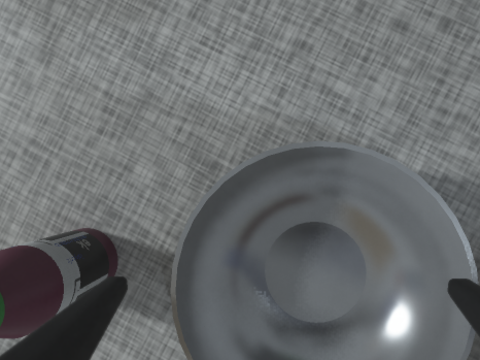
Tell me which is closer to the gripper: the surface at (x=412, y=144) or the bottle.
=> bottle
Where does the bowl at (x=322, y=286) sit, left or right, with respect to the gripper?
=> right
